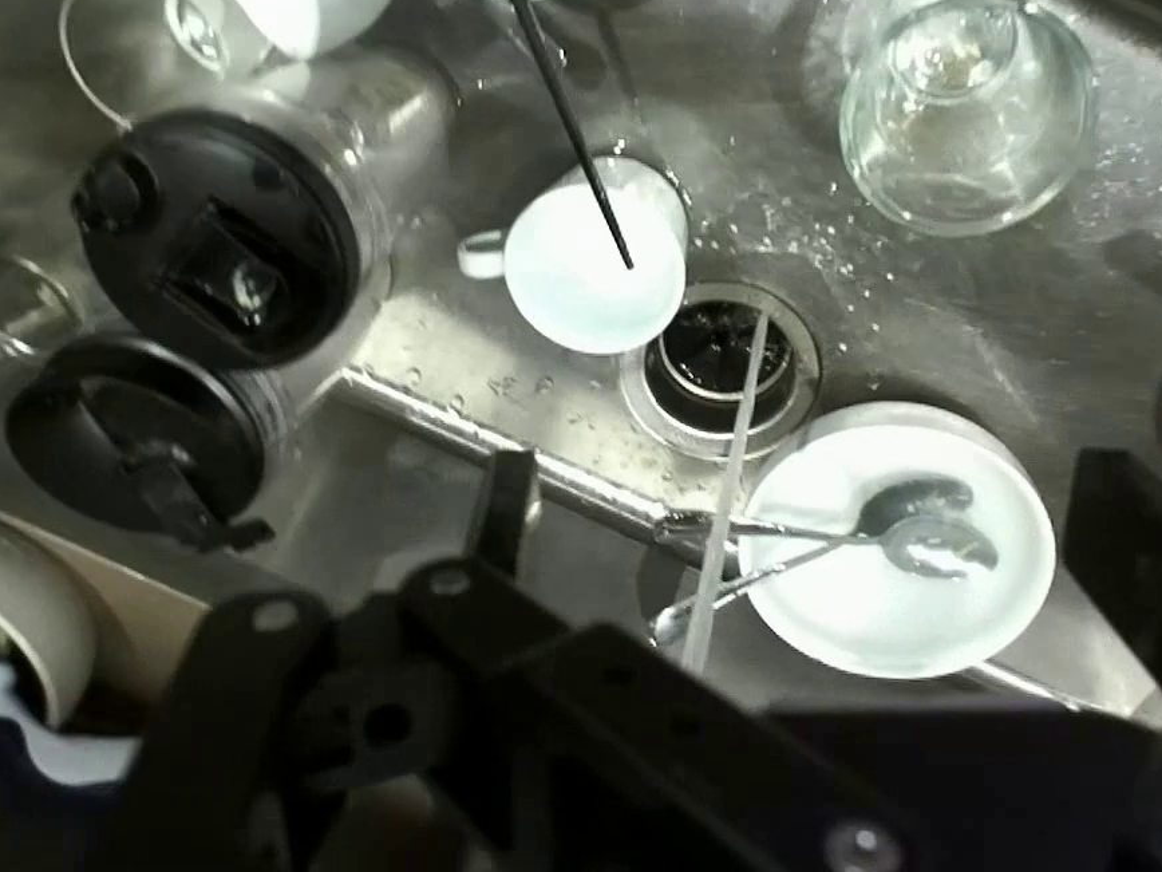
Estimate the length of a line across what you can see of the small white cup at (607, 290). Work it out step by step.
True size ≈ 8.8 cm
Opposite edges: (545, 192), (641, 344)
Size in pixels = √((641 - 545)² + (344 - 192)²) = 180 px
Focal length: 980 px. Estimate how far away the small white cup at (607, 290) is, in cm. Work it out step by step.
Depth = focal length × true size / size in pixels = 980 × 8.8 / 180 = 47.9 cm
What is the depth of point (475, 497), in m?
0.612
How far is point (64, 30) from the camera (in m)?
0.434
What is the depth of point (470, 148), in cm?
52.5
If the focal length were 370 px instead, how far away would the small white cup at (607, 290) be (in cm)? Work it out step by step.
Depth = focal length × true size / size in pixels = 370 × 8.8 / 180 = 18.1 cm
